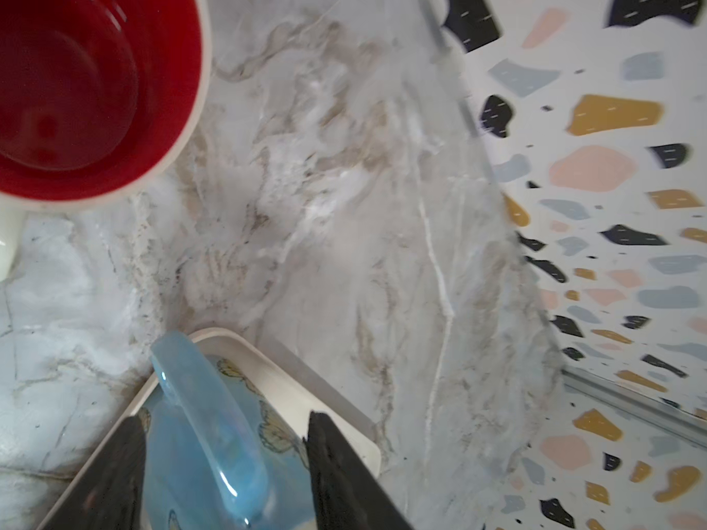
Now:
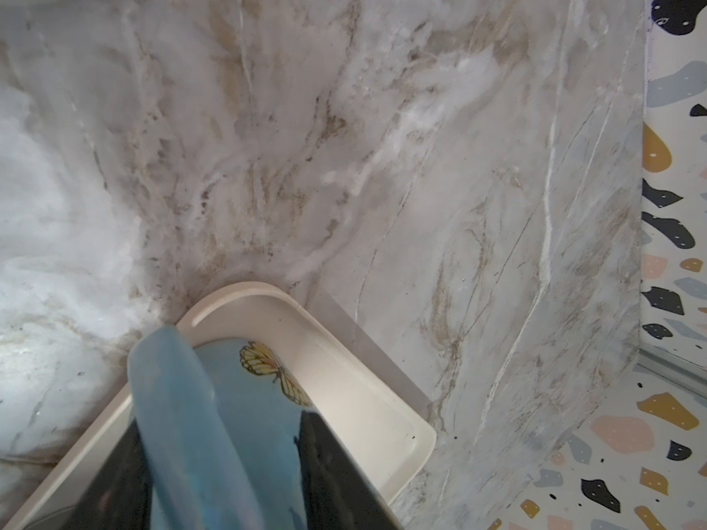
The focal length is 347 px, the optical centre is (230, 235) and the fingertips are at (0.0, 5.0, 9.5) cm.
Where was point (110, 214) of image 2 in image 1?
[117, 288]
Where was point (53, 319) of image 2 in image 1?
[77, 362]
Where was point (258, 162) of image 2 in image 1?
[212, 247]
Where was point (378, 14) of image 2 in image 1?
[280, 154]
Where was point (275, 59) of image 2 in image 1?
[218, 186]
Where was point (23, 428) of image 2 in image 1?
[52, 448]
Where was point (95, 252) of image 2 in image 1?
[106, 314]
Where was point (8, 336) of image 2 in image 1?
[47, 376]
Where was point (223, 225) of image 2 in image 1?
[191, 289]
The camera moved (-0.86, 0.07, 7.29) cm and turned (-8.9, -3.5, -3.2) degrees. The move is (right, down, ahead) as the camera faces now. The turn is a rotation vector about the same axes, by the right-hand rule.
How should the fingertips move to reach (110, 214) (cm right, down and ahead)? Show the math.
Match in image 1: (117, 288)
Lens distortion: small
Corrected for the turn = (117, 288) rotated by (8.9, 3.5, 3.2) degrees = (140, 228)
Shift in x = 140 - 110 = 30 px
Pixels from centre = 140 - 230 = -90 px
Depth = (focal length × move right - pixels from centre × move ahead) / shift = (347 × (-0.86) - (-90) × 7.29) / 30 = (-298.42 - (-656.1)) / 30 = 357.68 / 30 = 11.9 cm
Right of the camera = (x - centre x) × depth / focal length = (110 - 230) × 11.9 / 347 = -4.1 cm
Down from the camera = (y - centre y) × depth / focal length = (214 - 235) × 11.9 / 347 = -0.7 cm
Offset = (right, down, depth) - fingertips = (-4.1, -0.7, 11.9) - (0.0, 5.0, 9.5) = (-4.1, -5.7, 2.4) cm
Between the fingers? no
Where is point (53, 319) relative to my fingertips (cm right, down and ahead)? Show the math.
Match in image 1: (77, 362)
Lens distortion: small
Corrected for the turn = (77, 362) rotated by (8.9, 3.5, 3.2) degrees = (102, 294)
Shift in x = 102 - 53 = 49 px
Pixels from centre = 102 - 230 = -128 px
Depth = (focal length × move right - pixels from centre × move ahead) / shift = (347 × (-0.86) - (-128) × 7.29) / 49 = (-298.42 - (-933.12)) / 49 = 634.7 / 49 = 13.0 cm
Right of the camera ≈ -6.6 cm
Down from the camera ≈ 2.9 cm
Offset = (right, down, depth) - fingertips = (-6.6, 2.9, 13.0) - (0.0, 5.0, 9.5) = (-6.6, -2.1, 3.5) cm
Between the fingers? no
